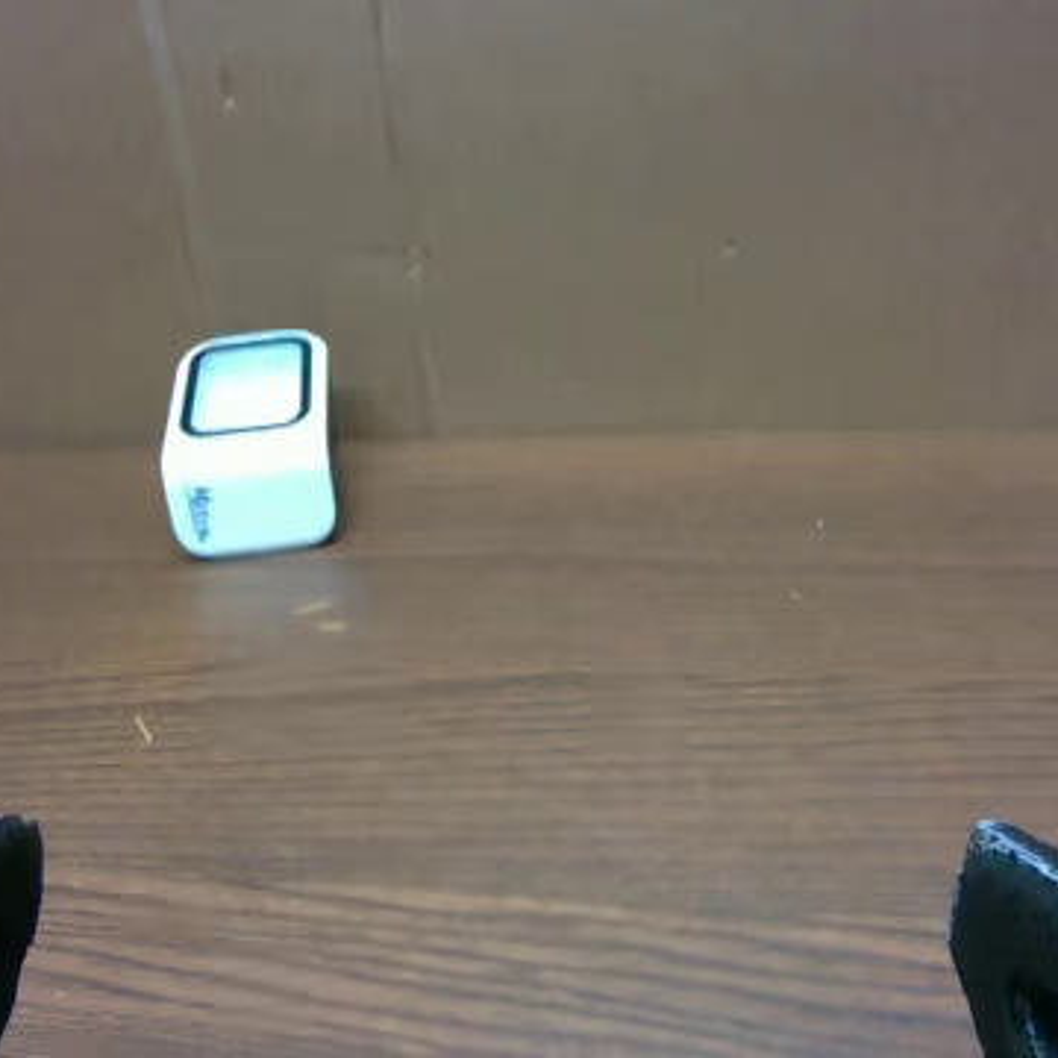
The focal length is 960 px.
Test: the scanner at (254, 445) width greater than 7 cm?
yes
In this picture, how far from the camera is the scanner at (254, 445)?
51.3 cm
